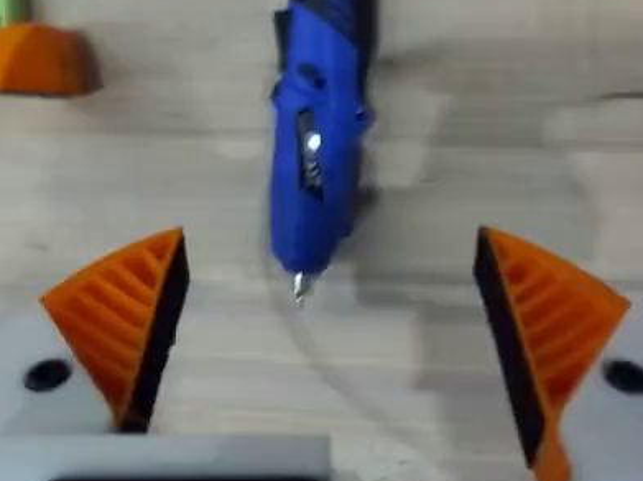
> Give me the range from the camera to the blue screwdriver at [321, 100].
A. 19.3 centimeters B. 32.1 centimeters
B
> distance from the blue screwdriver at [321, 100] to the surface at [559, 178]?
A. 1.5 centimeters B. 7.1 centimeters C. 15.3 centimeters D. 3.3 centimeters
C
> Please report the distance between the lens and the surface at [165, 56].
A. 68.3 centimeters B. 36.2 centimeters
B
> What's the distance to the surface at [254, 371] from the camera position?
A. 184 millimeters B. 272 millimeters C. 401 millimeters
C
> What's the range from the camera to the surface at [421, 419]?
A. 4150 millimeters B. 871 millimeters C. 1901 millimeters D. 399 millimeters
D
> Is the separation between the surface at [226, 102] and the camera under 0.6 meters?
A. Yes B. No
A
